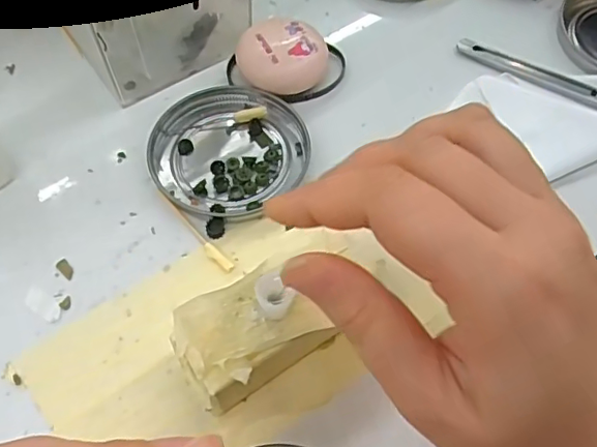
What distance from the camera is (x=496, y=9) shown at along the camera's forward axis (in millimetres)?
361

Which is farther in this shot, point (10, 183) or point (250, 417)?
point (10, 183)

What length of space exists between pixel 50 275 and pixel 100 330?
38 millimetres

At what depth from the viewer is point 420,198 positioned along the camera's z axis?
15.4cm

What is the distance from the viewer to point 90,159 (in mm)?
303

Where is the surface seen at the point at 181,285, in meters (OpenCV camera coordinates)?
(-0.053, 0.028, 0.269)

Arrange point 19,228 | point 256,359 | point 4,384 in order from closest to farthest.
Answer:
point 256,359 < point 4,384 < point 19,228

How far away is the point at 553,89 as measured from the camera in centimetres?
32.1

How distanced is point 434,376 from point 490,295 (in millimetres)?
33

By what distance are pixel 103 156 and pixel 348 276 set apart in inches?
7.33

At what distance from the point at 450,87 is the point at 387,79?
3.5 cm

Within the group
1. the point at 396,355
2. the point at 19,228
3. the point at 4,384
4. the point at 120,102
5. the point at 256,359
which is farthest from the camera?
the point at 120,102

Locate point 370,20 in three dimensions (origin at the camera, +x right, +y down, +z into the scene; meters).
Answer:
(0.043, -0.122, 0.353)

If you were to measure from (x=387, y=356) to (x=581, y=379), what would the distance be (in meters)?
0.050

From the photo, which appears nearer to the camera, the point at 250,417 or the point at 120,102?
the point at 250,417

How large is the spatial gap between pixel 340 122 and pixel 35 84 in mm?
172

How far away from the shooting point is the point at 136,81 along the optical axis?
0.324 metres

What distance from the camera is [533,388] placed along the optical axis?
0.144 m

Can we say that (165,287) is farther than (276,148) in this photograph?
No

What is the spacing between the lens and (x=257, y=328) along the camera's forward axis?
0.739ft

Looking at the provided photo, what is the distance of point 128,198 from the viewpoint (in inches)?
11.46

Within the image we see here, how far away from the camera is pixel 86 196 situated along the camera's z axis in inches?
11.48

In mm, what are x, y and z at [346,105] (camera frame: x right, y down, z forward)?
(26, -65, 323)
